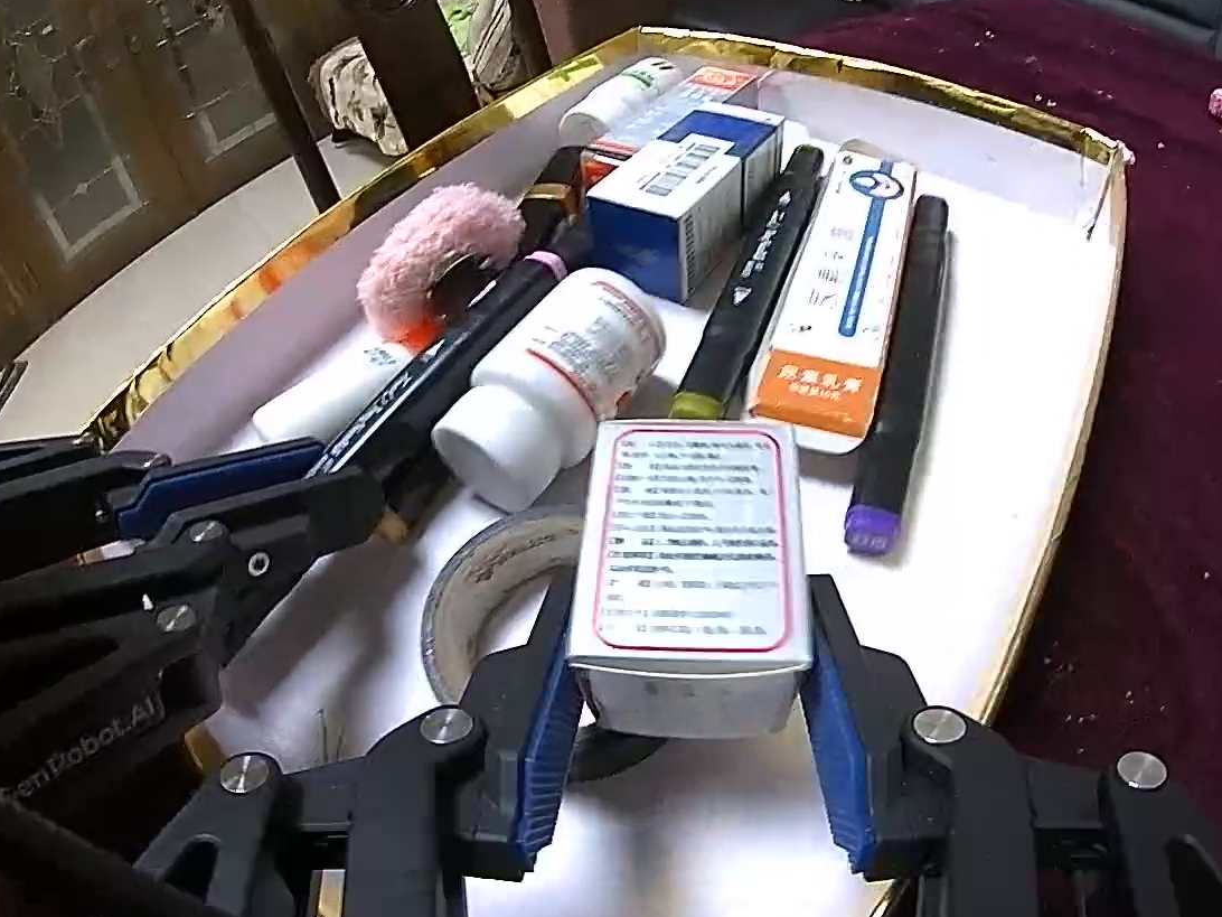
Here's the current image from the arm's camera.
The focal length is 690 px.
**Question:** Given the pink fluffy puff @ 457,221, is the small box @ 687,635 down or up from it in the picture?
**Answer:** Down

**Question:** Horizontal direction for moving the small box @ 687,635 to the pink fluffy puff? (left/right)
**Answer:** Left

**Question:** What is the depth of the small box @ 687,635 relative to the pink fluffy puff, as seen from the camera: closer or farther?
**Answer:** Closer

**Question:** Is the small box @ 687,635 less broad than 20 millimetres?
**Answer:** Nope

